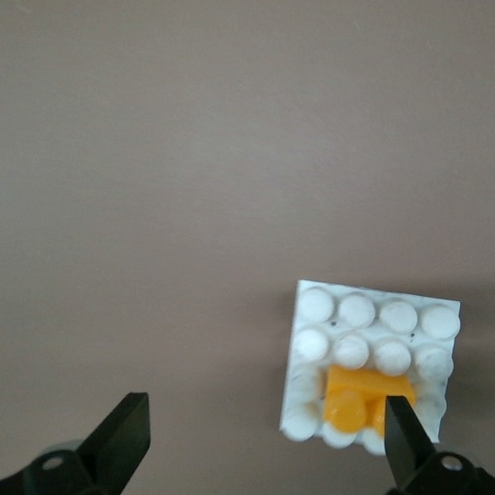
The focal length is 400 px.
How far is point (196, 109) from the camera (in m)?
0.33
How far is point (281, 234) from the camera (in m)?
0.33
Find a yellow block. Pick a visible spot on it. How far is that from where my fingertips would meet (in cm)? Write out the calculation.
Where the fingertips would meet: at (268, 403), depth ≈ 16.4 cm
Yellow block: at (366, 395), depth ≈ 28.3 cm
Ahead = object depth − fingertip depth = 28.3 − 16.4 = 11.9 cm
Right of the fingertips ≈ 6.2 cm
Down from the fingertips ≈ 4.0 cm
Distance = √(ahead² + right² + down²) = √(11.9² + 6.2² + 4.0²) = 14.0 cm
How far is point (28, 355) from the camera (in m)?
0.36
